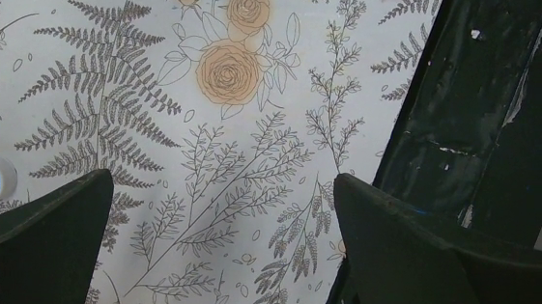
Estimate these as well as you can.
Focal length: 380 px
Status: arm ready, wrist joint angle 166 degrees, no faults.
What is the current distance between the fingertips and the point located at <464, 93>, in millimeters? About 195 mm.
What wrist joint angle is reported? 166 degrees
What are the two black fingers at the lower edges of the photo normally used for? They are used to grip and pick up objects.
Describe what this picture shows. Two black gripper fingers reach over a white surface printed with grey ferns, leafy sprigs and orange roses, with a dark, shiny area on the right.
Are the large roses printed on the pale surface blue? No, they are orange.
